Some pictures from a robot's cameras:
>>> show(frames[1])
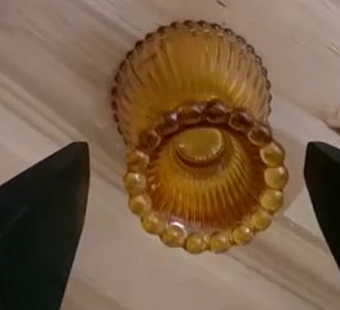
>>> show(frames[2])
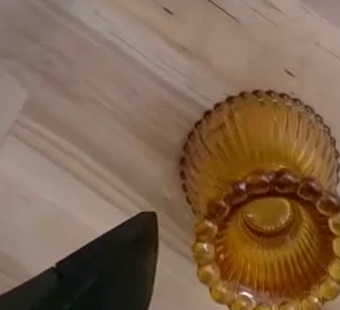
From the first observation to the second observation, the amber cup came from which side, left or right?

Left

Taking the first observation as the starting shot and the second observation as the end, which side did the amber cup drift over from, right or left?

Left

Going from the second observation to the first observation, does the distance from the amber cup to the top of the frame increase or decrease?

Decrease

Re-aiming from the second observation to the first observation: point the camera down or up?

Down

